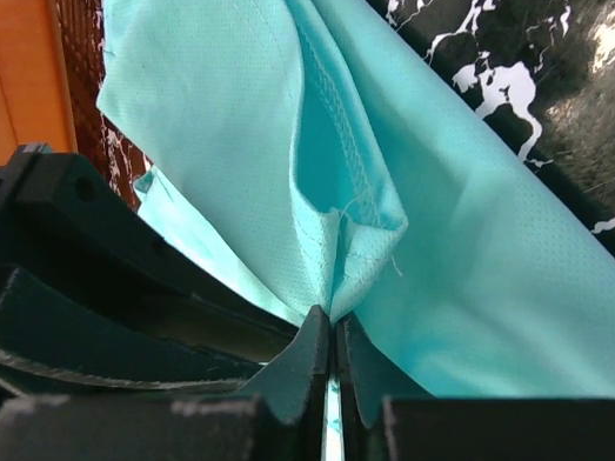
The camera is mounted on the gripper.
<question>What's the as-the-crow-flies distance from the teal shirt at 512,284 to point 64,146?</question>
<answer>About 16.8 inches.</answer>
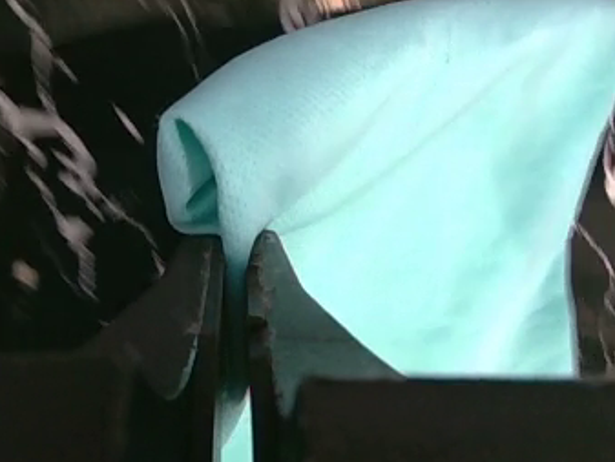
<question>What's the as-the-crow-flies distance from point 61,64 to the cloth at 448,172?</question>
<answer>About 5.5 inches.</answer>
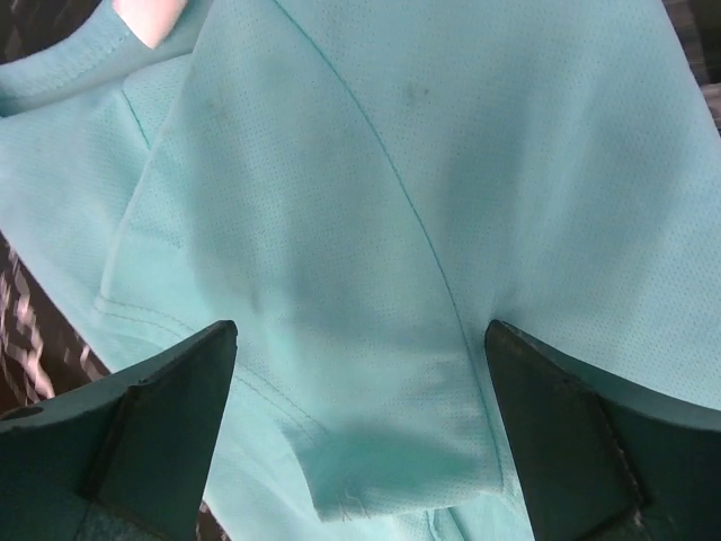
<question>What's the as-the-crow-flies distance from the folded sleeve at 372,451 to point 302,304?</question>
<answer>About 2.5 inches.</answer>
